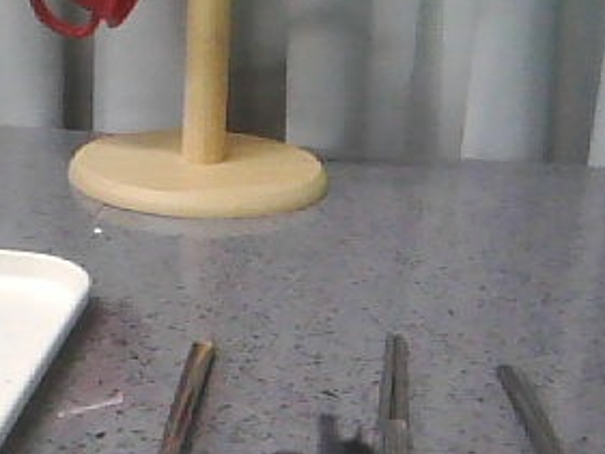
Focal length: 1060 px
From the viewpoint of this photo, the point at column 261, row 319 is 0.436 meters away.
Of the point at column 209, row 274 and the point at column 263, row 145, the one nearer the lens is the point at column 209, row 274.
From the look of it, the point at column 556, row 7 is 0.690 meters from the camera.
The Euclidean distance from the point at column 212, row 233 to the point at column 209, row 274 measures 0.057 meters.
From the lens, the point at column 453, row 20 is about 0.695 meters away.
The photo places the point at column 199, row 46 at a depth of 0.598 meters.
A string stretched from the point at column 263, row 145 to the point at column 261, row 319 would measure 0.243 meters.
